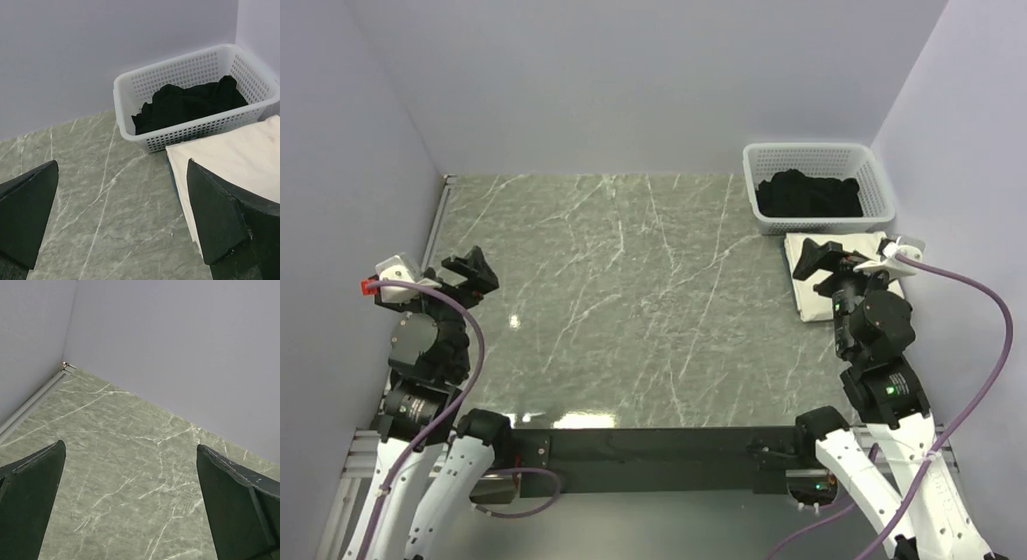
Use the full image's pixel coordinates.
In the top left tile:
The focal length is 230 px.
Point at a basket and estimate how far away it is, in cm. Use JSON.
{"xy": [183, 61], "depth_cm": 64.3}
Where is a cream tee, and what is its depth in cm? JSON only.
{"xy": [241, 154], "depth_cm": 44.2}
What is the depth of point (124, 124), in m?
0.521
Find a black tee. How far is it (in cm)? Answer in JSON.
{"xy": [189, 105], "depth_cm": 54.3}
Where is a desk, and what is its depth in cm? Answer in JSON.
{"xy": [84, 176], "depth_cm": 58.6}
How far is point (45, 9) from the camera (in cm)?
52.3
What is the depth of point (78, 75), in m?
0.651
